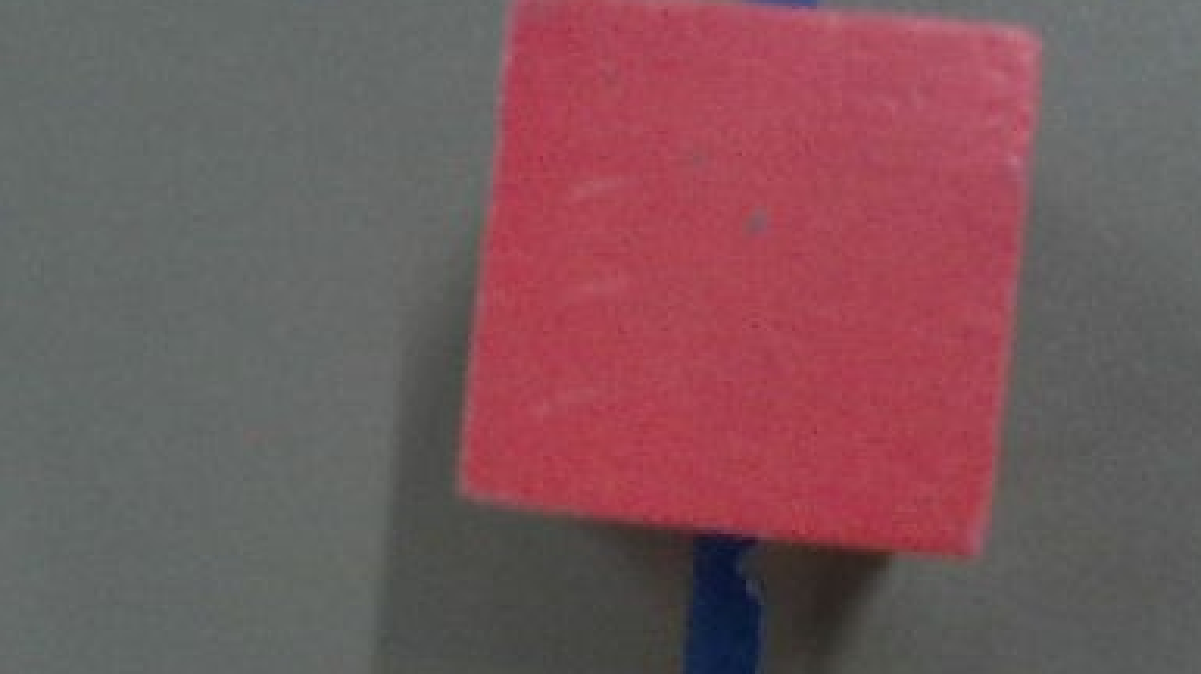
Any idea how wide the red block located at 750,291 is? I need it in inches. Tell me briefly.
The real width of the red block located at 750,291 is roughly 2.0 inches.
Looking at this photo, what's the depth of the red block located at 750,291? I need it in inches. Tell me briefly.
The distance from the camera to the red block located at 750,291 is 5.4 inches.
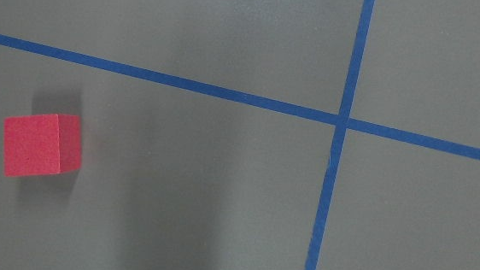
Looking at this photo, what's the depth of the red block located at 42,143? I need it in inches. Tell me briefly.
The distance from the camera to the red block located at 42,143 is 13.2 inches.
